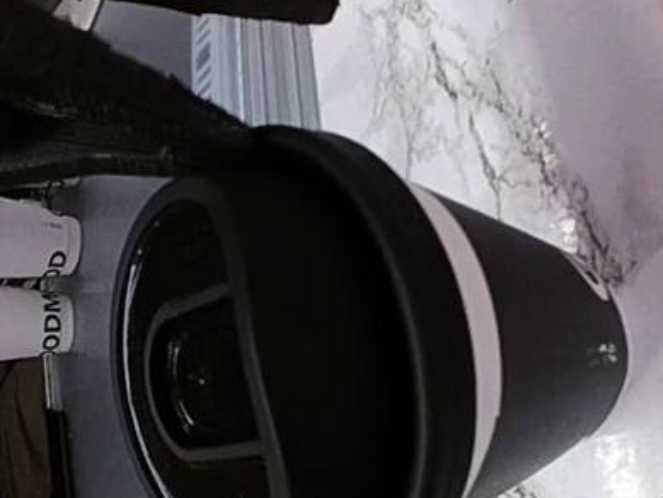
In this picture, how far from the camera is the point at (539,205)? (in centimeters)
18.7 cm.

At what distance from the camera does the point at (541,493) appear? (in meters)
0.175 m.

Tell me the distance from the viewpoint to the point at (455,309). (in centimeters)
8.4 cm.

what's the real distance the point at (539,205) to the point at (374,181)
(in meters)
0.117 m.

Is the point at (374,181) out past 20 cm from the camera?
No.

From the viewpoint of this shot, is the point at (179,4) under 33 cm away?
Yes.

